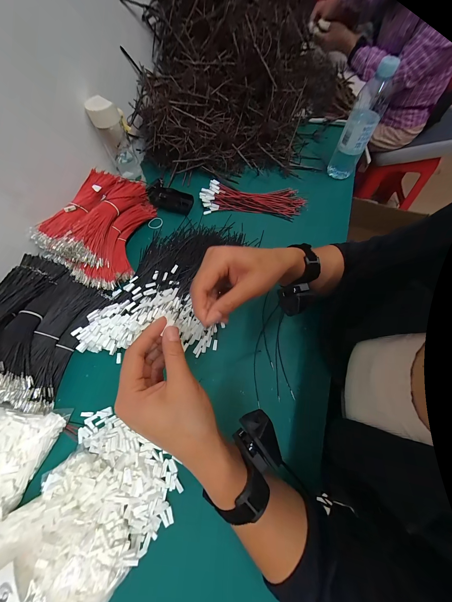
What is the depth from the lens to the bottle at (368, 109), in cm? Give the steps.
Edge pixels: (396, 56), (332, 177)
True span parallel to the image plane ≈ 32.0 cm
Apparent span = √((396 - 332)² + (177 - 56)²) = 137 px
Focal length ≈ 220 px
Depth = focal length × true span / apparent span = 220 × 32.0 / 137 = 51.4 cm
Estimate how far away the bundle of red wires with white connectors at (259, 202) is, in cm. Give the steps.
Edge pixels: (199, 196), (306, 202)
True span parallel to the image plane ≈ 27.1 cm
Apparent span = √((306 - 199)² + (202 - 196)²) = 107 px
Depth = focal length × true span / apparent span = 220 × 27.1 / 107 = 55.7 cm
